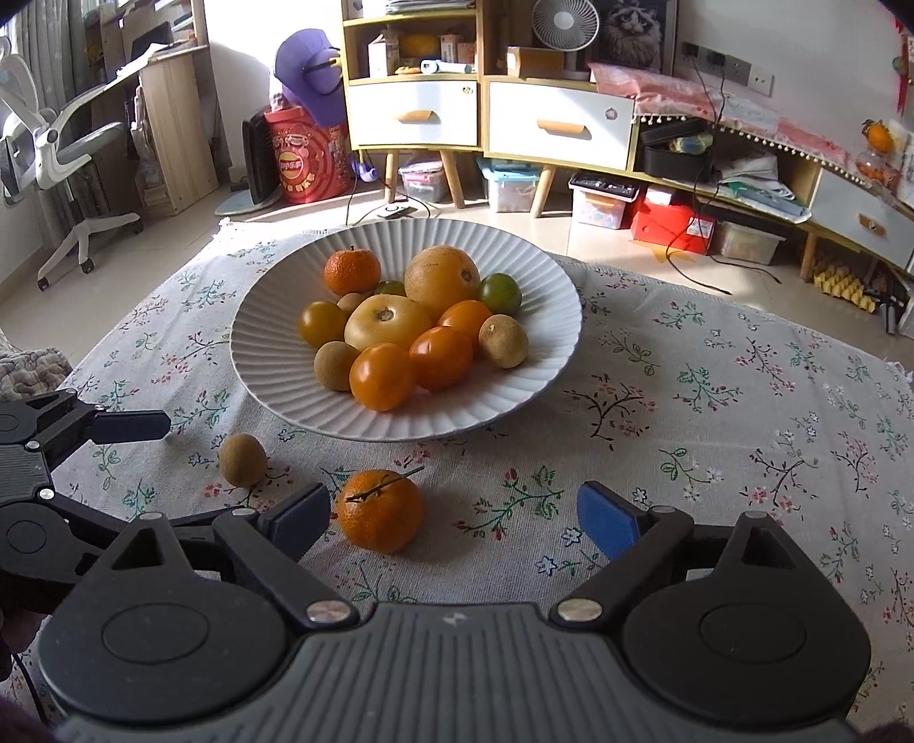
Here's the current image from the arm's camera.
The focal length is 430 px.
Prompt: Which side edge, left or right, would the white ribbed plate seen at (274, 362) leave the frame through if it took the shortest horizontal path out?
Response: left

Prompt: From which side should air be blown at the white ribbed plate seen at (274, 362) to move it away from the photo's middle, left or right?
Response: right

